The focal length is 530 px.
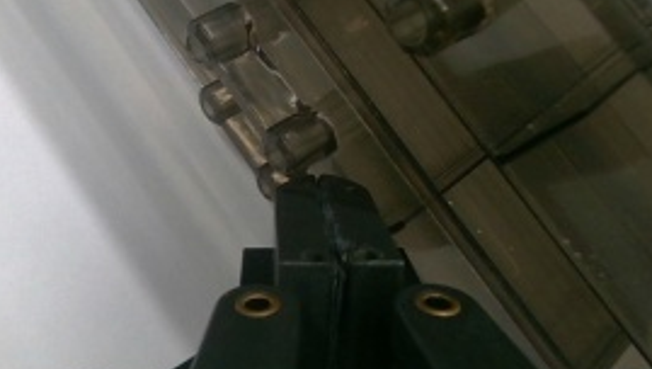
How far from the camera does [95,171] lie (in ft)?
0.436

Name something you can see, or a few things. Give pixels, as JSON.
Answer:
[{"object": "clear drawer handle", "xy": [262, 93]}]

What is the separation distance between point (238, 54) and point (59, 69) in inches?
2.79

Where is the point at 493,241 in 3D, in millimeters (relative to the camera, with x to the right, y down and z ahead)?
(25, 8, 81)

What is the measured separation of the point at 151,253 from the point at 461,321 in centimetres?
9.0

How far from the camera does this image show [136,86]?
145mm

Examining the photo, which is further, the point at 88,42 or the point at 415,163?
the point at 88,42

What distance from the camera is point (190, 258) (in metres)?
0.135

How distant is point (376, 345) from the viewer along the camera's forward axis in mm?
75

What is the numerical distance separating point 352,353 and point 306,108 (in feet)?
0.141

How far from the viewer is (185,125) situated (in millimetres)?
146

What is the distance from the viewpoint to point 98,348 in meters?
0.120

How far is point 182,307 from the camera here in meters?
0.130

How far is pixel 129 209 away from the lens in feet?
0.436

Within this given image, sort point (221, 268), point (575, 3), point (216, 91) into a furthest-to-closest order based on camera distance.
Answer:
1. point (221, 268)
2. point (216, 91)
3. point (575, 3)

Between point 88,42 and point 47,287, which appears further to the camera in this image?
point 88,42

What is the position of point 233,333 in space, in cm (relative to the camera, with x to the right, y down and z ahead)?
(-1.1, 1.7, 6.0)

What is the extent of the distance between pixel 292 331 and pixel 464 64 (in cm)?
4.7
